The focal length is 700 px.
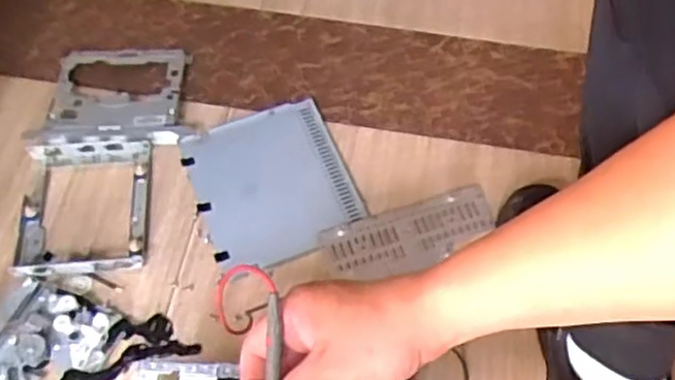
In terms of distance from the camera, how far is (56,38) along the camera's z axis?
0.825 meters

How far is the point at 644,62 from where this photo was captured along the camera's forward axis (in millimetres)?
386

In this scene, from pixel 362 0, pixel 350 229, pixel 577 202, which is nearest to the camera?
pixel 577 202

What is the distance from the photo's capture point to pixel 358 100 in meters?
0.790

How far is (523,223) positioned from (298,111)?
1.481 feet

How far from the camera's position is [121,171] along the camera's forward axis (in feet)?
2.401

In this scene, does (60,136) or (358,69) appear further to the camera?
(358,69)

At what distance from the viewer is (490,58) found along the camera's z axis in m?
0.835

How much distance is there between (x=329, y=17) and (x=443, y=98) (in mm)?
176

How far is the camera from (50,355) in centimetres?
63.2

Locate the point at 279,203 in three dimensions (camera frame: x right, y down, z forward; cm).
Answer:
(-6.1, 1.4, 72.4)

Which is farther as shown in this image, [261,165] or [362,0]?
[362,0]

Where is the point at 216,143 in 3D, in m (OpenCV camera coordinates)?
(-0.131, -0.051, 0.752)

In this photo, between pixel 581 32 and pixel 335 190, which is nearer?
pixel 335 190

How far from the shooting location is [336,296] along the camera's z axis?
1.285 ft

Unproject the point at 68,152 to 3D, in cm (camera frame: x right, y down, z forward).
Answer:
(-28.5, -4.0, 73.7)

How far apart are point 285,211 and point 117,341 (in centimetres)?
20.6

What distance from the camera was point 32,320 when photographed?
2.098ft

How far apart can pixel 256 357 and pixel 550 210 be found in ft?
0.618

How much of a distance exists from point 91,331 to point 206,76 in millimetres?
315

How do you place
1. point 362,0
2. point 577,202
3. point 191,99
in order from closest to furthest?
point 577,202
point 191,99
point 362,0

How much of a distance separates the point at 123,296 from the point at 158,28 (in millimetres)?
342

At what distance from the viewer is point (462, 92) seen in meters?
0.809
